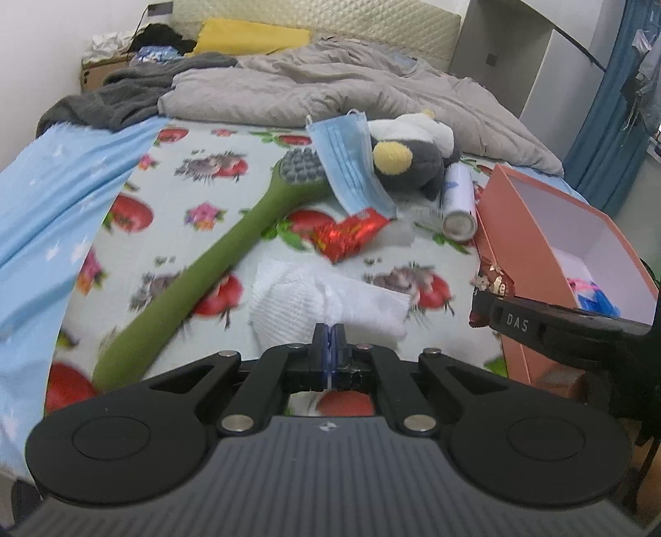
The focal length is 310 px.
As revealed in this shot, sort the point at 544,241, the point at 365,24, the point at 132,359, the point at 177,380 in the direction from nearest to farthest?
the point at 177,380 → the point at 132,359 → the point at 544,241 → the point at 365,24

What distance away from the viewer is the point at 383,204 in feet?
1.55

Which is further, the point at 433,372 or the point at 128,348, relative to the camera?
the point at 128,348

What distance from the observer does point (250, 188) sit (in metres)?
0.45

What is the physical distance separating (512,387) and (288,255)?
32.0cm

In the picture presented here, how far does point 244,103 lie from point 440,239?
19.74 inches

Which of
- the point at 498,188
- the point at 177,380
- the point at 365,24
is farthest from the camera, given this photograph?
the point at 365,24

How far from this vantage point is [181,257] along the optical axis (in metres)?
0.33

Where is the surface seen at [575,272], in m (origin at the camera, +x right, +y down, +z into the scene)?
(0.477, 0.025, 0.460)

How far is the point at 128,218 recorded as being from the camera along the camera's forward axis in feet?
1.10

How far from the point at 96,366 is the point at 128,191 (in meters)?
0.27

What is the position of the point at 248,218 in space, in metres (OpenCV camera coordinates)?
(-0.098, -0.050, 0.363)

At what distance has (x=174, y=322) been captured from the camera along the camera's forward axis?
0.26 metres

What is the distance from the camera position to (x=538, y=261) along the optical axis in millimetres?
288

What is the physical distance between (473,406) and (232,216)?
0.39 meters

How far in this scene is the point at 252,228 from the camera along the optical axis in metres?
0.36

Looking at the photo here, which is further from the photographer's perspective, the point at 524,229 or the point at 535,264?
the point at 524,229

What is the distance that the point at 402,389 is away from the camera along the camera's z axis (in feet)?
0.24

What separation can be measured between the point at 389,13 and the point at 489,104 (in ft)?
3.32

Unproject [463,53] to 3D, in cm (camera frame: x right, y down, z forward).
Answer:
(94.2, -145.1, 167.3)

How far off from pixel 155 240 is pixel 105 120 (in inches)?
18.70

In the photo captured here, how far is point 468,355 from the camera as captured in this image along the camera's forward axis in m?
0.30

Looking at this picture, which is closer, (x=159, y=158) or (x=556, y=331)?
(x=556, y=331)
